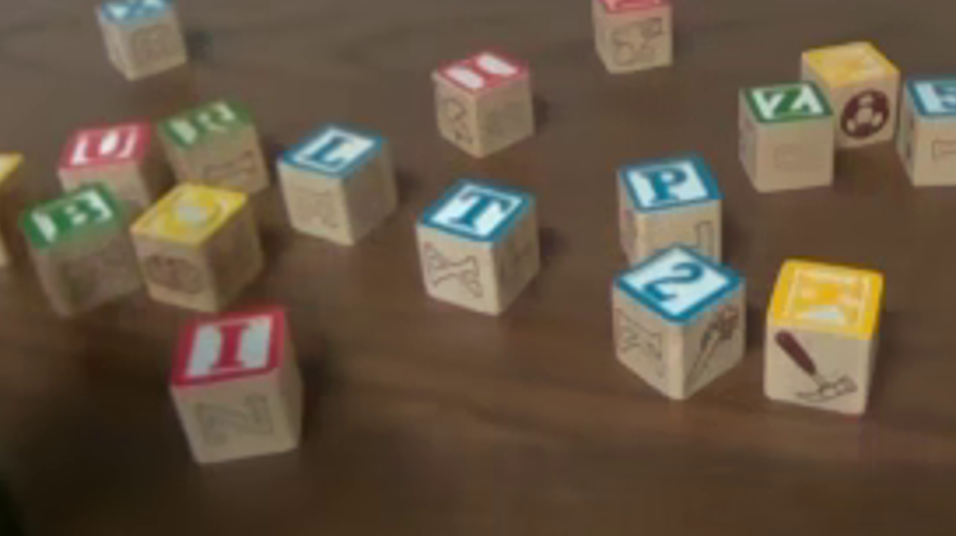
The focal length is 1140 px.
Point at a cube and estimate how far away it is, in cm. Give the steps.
Location: (681, 296)
Opposite edges: (679, 246), (679, 397)
Size in pixels = 397 - 246 = 151 px
Physical size ~ 4.5 cm
Depth = focal length * physical size / size in pixels = 1140 * 4.5 / 151 = 34.0 cm
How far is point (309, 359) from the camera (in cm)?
36.6
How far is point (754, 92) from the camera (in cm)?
43.8
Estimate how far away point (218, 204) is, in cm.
38.8
